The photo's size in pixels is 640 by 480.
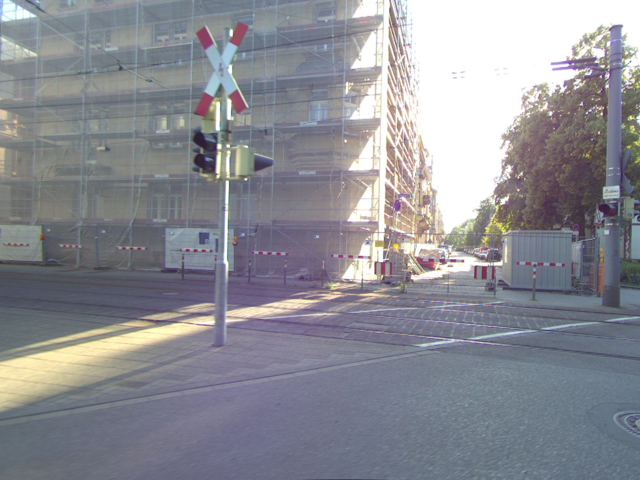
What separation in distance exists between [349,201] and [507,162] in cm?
3775

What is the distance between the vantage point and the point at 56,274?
15.2 metres

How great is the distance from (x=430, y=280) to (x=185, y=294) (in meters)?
10.5

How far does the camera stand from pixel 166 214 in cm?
2091

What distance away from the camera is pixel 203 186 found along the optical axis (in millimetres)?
19945

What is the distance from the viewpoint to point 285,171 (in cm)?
1688

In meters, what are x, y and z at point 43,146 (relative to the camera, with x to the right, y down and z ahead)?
(-15.49, -5.04, 23.37)

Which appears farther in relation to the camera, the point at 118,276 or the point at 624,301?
the point at 118,276

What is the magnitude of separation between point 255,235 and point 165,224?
531 centimetres

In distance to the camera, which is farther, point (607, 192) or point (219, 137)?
point (607, 192)

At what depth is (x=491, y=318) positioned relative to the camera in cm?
764

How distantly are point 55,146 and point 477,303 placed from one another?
77.7 feet

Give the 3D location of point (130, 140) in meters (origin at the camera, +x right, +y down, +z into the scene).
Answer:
(-8.92, -4.52, 19.35)

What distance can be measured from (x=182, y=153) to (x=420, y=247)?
2003cm

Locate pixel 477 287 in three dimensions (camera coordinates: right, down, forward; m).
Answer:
(5.74, 1.65, 13.92)

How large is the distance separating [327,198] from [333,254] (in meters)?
3.25

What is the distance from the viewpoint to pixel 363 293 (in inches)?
443

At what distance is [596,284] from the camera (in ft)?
42.4

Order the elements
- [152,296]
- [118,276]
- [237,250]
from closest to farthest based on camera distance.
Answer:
[152,296] < [118,276] < [237,250]

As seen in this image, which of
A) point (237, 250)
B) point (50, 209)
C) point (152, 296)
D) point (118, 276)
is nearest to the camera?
point (152, 296)

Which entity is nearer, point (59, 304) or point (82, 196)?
point (59, 304)

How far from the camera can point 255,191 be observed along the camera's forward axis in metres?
19.1

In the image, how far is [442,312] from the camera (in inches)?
326
